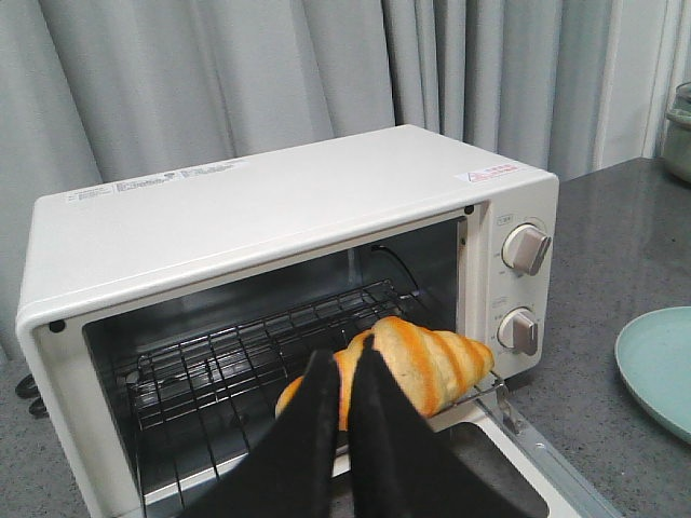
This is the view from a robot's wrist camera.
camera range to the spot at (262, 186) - 40.9 cm
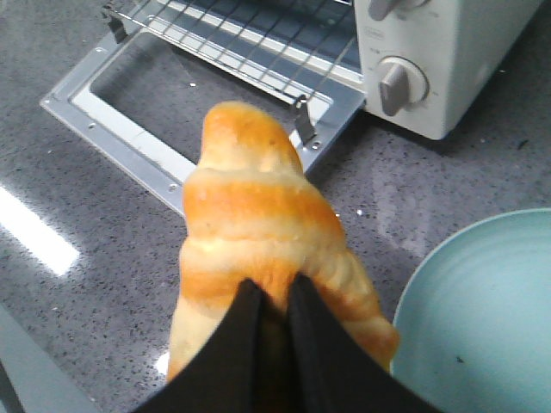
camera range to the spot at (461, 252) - 27.4 cm
